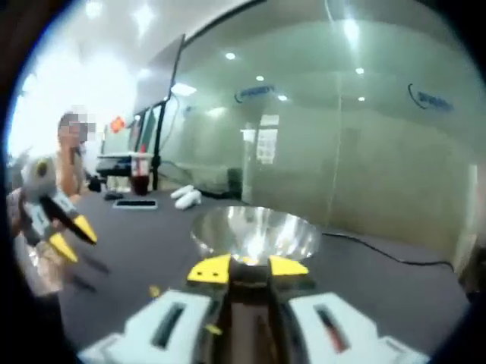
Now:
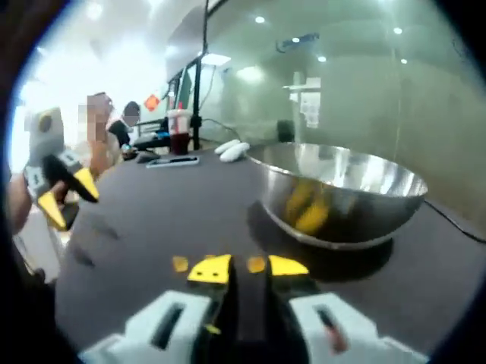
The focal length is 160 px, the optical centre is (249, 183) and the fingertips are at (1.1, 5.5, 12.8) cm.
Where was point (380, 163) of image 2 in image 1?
[293, 222]
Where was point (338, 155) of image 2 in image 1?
[260, 219]
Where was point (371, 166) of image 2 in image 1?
[286, 226]
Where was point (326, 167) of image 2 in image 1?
[250, 229]
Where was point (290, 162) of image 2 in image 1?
[224, 226]
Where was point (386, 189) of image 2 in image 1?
[293, 248]
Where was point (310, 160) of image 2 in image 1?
[240, 223]
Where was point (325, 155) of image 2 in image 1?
[251, 218]
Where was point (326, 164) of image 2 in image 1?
[251, 226]
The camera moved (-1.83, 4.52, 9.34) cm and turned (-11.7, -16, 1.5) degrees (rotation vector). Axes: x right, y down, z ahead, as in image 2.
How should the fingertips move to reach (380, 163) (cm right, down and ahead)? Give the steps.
Match in image 1: (293, 222)
Lens distortion: too large to triangulate
Estimated depth ~ 16.8 cm
Right of the camera ~ 18.5 cm
Down from the camera ~ -2.8 cm
Offset = (right, down, depth) - fingertips = (18.5, -2.8, 16.8) - (1.1, 5.5, 12.8) = (17.4, -8.3, 4.0) cm
If I closed now, would that point be between the fingertips? no
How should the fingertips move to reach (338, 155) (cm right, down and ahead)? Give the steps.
Match in image 1: (260, 219)
Lens distortion: too large to triangulate
Estimated depth ~ 21.9 cm
Right of the camera ~ 13.8 cm
Down from the camera ~ -4.3 cm
Offset = (right, down, depth) - fingertips = (13.8, -4.3, 21.9) - (1.1, 5.5, 12.8) = (12.7, -9.8, 9.1) cm
If I closed now, would that point be between the fingertips? no
